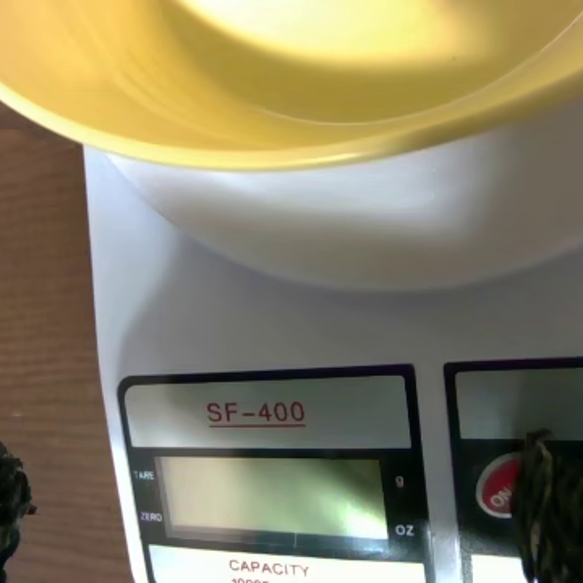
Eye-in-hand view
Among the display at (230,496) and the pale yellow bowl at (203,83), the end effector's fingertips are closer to the display.
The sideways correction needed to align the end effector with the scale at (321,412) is 1.1cm to the right.
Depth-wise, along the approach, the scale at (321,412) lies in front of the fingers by 1.6cm.
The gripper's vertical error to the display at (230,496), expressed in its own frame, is 2.1cm down.
